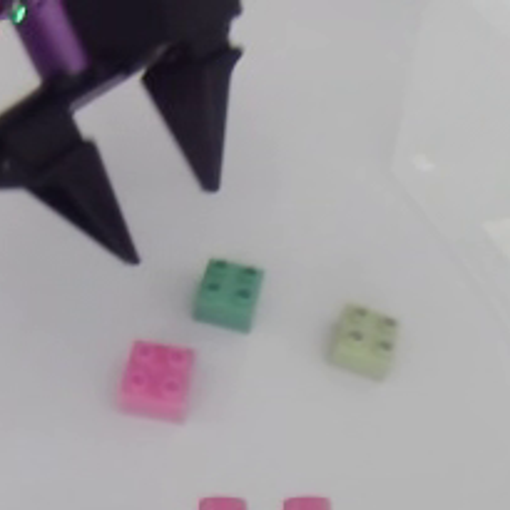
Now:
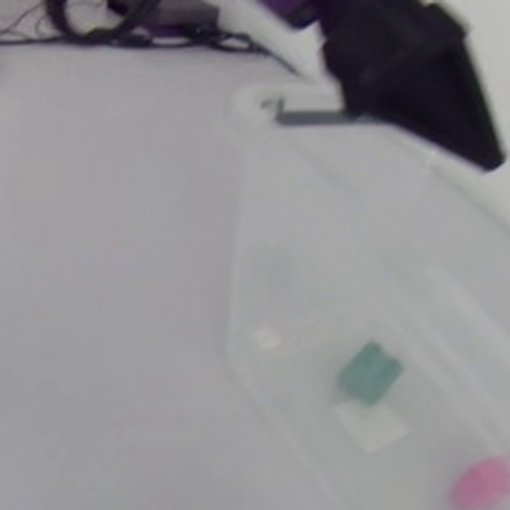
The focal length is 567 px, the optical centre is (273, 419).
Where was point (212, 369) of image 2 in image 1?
[380, 175]
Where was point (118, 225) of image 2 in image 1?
[288, 62]
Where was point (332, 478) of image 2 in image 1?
[482, 273]
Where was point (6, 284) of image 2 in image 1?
hidden
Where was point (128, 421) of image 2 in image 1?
[309, 201]
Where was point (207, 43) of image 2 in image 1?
out of view
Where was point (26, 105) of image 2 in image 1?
out of view
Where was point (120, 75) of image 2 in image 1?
out of view
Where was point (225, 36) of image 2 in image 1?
out of view
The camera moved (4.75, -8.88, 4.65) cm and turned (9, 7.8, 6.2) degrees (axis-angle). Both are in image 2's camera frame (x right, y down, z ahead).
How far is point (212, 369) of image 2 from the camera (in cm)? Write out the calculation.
Match in image 1: (380, 175)
Lens distortion: too large to triangulate
Estimated depth ≈ 37.0 cm
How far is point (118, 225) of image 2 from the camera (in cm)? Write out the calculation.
Match in image 1: (288, 62)
Lens distortion: too large to triangulate
Estimated depth ≈ 44.0 cm
